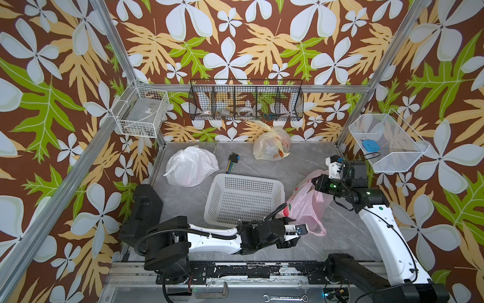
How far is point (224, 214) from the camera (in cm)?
91.1
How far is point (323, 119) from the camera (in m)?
1.131
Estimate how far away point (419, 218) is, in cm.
68.7
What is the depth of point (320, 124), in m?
1.157
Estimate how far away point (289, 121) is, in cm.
113.5
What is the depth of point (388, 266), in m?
0.430
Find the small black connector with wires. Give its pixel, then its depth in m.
(233, 158), 1.124 m
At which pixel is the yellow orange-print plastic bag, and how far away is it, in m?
(273, 145), 1.068 m
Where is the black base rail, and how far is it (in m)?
(316, 272), 0.748 m
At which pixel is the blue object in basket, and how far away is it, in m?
(371, 145), 0.847 m
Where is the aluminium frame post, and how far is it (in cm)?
(359, 111), 104.8 cm
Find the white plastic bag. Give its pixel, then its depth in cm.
(200, 164), 96.6 cm
